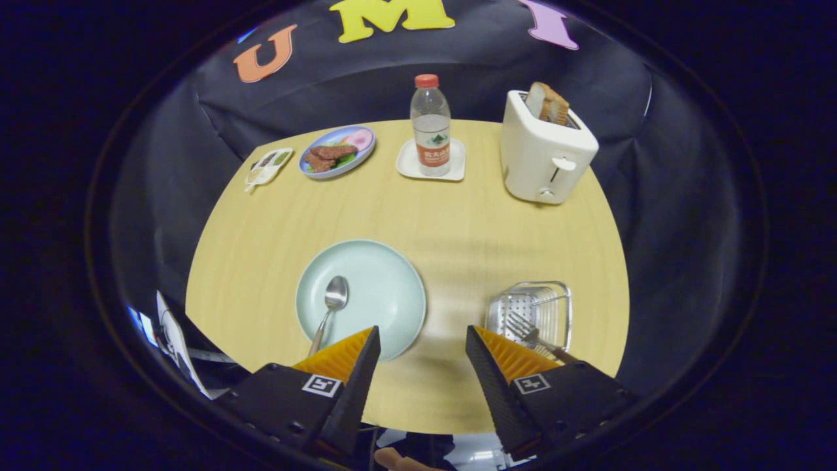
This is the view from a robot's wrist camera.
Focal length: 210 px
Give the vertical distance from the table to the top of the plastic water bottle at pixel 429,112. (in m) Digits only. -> 0.217
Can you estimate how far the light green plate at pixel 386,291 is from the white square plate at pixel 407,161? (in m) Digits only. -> 0.297
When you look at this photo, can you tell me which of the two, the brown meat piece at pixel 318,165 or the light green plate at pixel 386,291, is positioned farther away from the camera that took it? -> brown meat piece
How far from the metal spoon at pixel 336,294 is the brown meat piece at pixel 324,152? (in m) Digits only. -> 0.369
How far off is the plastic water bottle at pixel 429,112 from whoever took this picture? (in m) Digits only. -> 0.245
